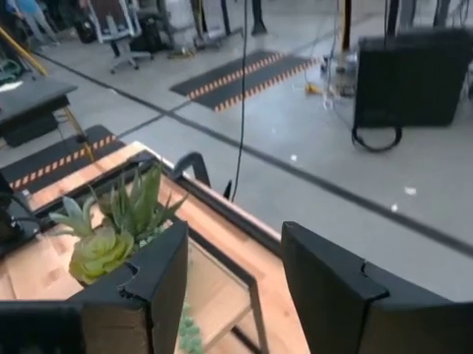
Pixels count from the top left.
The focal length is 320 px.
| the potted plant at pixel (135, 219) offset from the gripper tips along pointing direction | 20 centimetres. |
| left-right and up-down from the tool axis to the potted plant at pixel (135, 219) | Left 8 centimetres and down 10 centimetres. |
